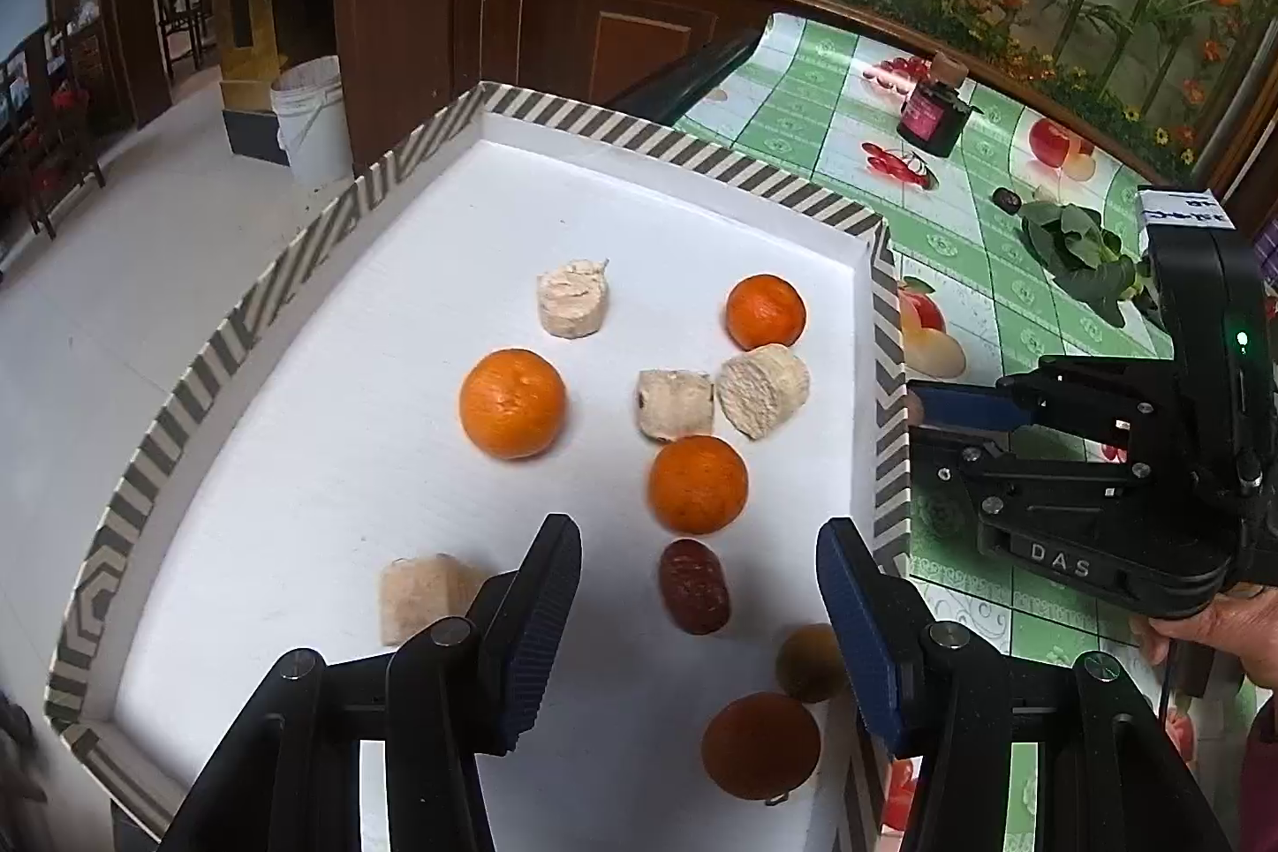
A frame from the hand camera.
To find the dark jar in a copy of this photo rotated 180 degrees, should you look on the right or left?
left
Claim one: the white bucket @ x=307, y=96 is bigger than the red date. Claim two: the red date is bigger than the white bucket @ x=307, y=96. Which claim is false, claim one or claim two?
claim two
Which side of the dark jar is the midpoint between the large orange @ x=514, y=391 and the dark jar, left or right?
left
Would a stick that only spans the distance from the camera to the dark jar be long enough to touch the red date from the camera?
yes
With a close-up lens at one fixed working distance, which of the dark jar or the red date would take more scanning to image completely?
the dark jar
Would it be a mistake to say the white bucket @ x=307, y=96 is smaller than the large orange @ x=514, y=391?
yes
